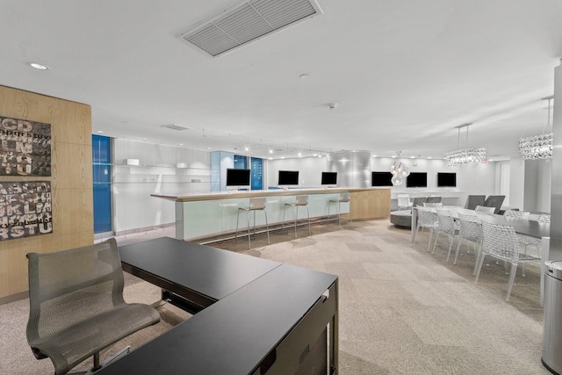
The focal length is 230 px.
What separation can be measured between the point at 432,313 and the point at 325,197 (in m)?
4.83

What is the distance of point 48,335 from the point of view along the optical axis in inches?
53.2

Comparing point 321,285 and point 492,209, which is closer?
point 321,285

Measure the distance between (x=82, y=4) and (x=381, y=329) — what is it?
11.6ft

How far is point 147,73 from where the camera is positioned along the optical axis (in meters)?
2.57

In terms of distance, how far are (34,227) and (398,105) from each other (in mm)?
5405

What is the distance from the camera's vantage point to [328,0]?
1.53 meters

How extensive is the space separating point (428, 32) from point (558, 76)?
1.38 meters

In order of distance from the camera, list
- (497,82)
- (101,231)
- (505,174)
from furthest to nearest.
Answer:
(505,174) → (101,231) → (497,82)

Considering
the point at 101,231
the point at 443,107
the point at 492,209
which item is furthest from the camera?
the point at 101,231

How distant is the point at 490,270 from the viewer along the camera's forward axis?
3703 mm

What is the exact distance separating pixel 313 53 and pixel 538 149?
3.89 meters

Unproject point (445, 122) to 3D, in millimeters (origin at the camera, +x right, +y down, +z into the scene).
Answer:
(3345, -1320, 4676)

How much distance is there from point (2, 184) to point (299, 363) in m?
3.83

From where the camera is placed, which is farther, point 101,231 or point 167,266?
point 101,231

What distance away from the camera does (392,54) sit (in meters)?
2.20

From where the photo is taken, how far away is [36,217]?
9.64 feet

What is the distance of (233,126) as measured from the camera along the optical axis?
16.4 ft

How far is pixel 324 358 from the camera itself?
1478mm

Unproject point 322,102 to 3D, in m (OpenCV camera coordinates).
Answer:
(0.65, -1.32, 3.58)

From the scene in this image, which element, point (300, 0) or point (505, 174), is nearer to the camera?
point (300, 0)

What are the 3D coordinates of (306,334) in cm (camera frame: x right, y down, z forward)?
(12, 70, 110)

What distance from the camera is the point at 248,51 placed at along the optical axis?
2141 mm
